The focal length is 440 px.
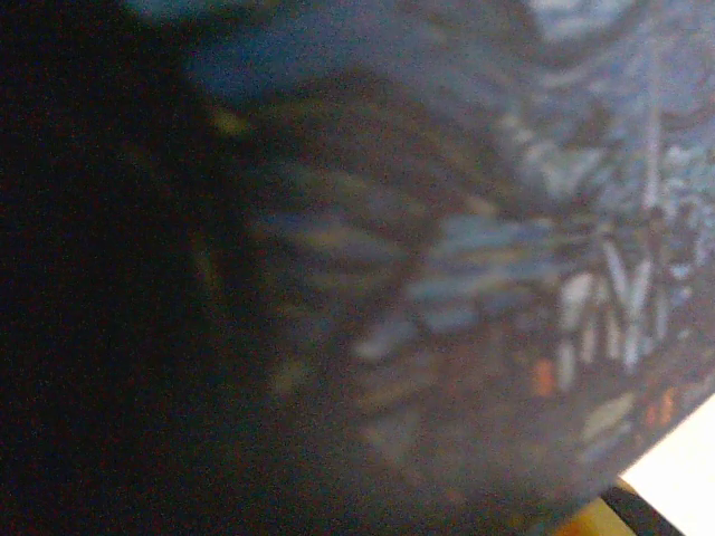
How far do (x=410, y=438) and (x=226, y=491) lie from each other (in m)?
0.017

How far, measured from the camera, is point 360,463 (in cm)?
3.9

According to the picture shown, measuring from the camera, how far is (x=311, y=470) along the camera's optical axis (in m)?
0.038

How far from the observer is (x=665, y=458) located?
0.820 ft

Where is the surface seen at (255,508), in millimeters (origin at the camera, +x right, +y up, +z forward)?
(-8, -20, 37)

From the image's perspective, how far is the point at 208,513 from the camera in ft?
0.118

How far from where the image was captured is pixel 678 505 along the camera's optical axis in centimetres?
27.1

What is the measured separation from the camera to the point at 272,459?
37mm

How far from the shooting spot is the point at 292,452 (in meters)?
0.037

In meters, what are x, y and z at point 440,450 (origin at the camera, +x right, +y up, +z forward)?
(0.009, -0.017, 0.041)

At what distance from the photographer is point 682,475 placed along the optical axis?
0.878 ft

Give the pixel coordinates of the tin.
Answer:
[469,222]
